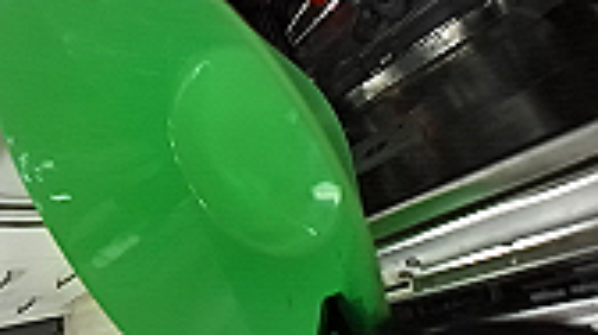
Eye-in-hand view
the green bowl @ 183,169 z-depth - 0.205m.
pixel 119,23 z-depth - 0.141m.
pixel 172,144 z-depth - 0.203m.
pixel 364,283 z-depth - 0.087m.
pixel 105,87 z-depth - 0.172m.
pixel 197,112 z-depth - 0.187m.
